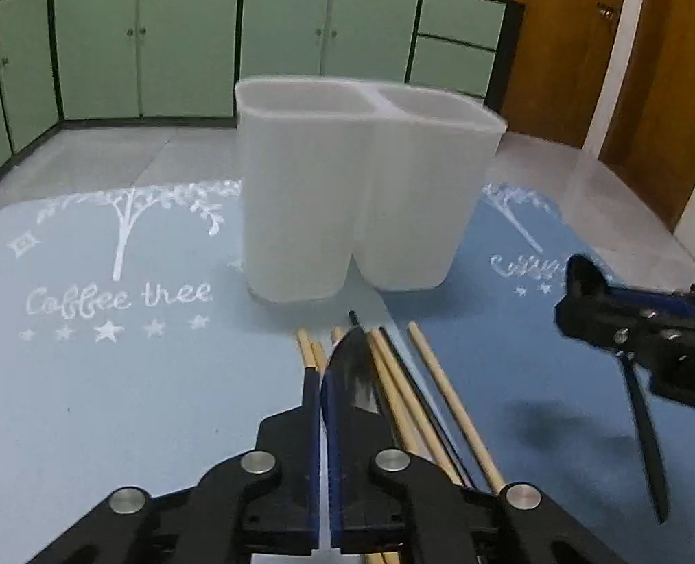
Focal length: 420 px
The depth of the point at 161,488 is 0.160m.
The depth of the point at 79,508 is 0.141m.
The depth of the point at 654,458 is 0.138m.
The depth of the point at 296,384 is 0.218m.
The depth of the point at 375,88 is 0.236m.
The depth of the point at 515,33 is 1.508m.
